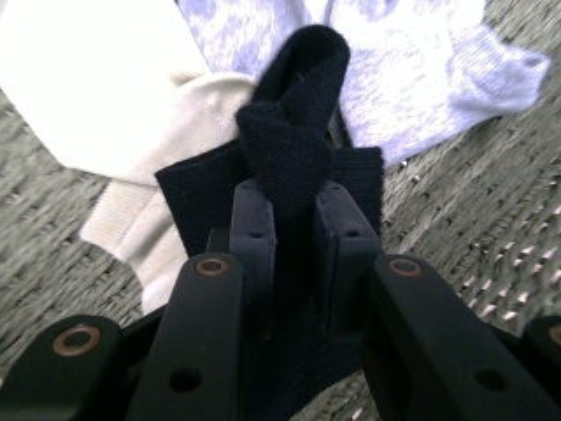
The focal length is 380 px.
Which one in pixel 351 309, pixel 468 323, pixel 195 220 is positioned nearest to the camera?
pixel 468 323

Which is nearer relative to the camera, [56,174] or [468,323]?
[468,323]

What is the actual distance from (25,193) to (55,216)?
15 mm

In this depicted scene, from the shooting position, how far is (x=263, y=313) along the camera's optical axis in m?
0.086

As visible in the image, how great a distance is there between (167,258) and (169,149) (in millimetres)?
45

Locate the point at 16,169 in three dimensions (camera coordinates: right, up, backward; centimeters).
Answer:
(-10.9, 1.7, -15.1)

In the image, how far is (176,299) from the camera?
66 mm

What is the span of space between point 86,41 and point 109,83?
18 millimetres

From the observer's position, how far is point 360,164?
12.7 centimetres

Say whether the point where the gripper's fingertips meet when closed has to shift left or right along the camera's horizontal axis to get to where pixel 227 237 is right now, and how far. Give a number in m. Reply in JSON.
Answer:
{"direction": "left", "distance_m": 0.018}

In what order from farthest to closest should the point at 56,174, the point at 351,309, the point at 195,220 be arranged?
the point at 56,174, the point at 195,220, the point at 351,309

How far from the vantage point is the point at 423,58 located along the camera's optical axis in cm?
14.8

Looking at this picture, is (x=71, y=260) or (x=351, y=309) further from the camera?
(x=71, y=260)

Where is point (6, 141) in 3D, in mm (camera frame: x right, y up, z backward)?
(-113, 29, -150)

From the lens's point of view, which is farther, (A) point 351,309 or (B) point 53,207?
(B) point 53,207

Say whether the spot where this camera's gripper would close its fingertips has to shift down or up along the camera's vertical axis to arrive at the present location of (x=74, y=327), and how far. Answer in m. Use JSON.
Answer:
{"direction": "down", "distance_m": 0.017}

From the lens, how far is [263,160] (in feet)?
0.336

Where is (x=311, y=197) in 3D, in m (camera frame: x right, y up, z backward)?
(0.008, 0.004, -0.104)

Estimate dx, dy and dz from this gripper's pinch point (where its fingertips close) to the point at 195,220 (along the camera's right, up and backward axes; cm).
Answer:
(-3.4, -0.1, -2.1)

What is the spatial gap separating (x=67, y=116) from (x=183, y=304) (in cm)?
12.0

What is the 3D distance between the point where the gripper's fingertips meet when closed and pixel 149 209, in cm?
7.0

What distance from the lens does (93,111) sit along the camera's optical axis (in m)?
0.148

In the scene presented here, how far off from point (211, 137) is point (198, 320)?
9.9 centimetres

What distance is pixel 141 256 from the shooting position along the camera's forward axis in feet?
0.507

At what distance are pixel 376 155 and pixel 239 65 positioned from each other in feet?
0.212

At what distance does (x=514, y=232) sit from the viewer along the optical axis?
176mm

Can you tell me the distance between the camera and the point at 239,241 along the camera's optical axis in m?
0.084
